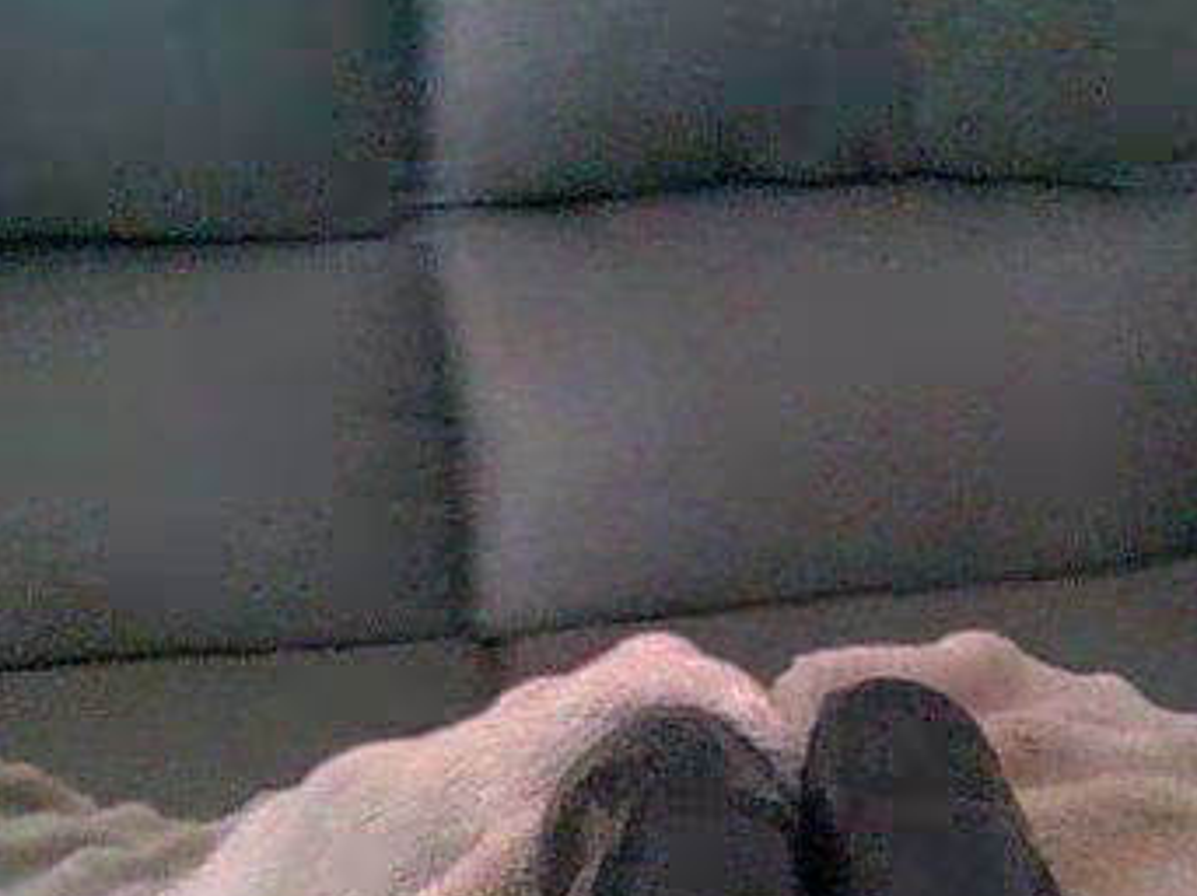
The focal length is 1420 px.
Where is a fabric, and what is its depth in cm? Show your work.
Position in the image: (883, 386)
Edges: (830, 193), (870, 586)
Size in the image = √((870 - 830)² + (586 - 193)²) = 395 px
True size ≈ 26.7 cm
Depth = focal length × true size / size in the image = 1420 × 26.7 / 395 = 96.0 cm
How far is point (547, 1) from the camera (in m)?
0.87
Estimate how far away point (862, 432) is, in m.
0.94
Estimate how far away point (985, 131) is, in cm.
95.3
